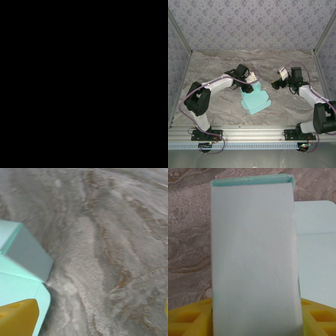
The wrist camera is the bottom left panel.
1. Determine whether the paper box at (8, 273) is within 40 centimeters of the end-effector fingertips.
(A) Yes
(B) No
(A) Yes
